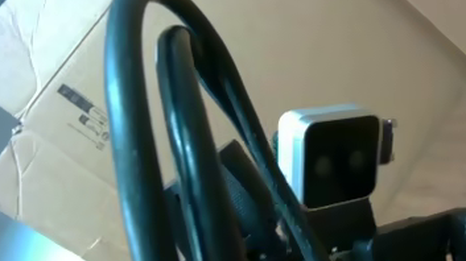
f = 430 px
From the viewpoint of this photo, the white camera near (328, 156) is 7.7 in away.
